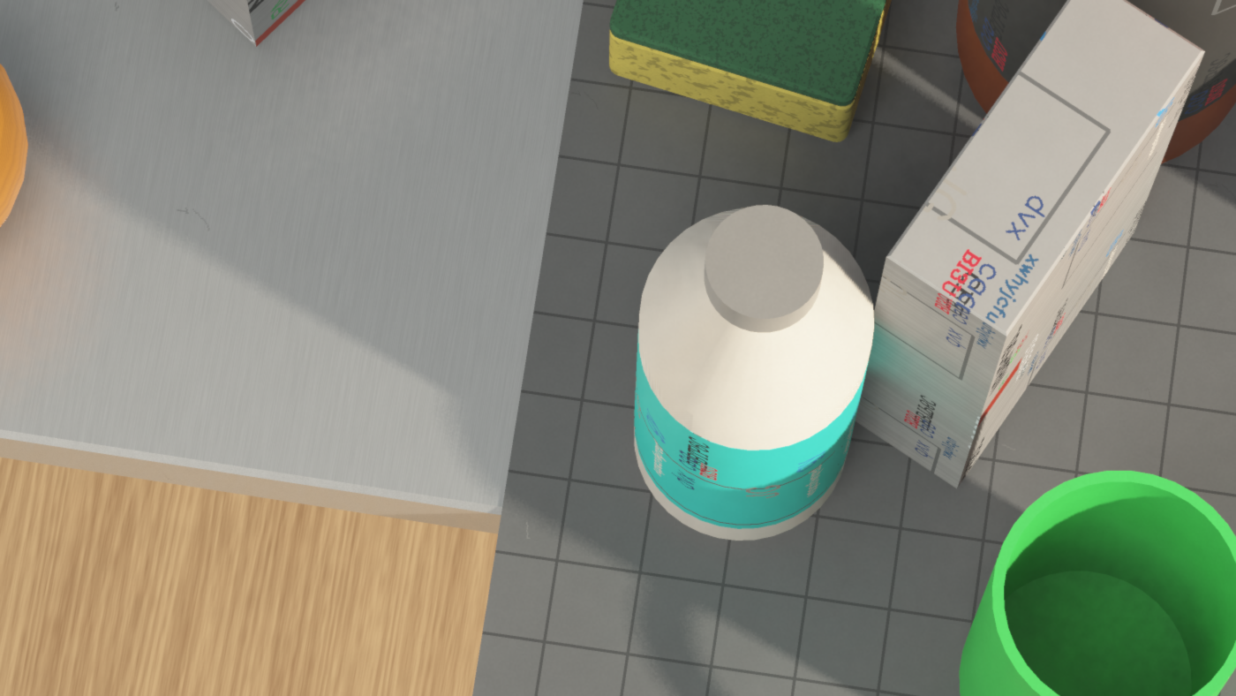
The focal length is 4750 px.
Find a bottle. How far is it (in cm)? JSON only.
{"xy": [749, 371], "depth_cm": 122.5}
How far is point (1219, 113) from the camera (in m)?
1.380
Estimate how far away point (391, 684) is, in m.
2.118
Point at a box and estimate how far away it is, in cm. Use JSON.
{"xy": [1021, 230], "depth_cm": 121.5}
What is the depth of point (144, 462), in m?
1.374
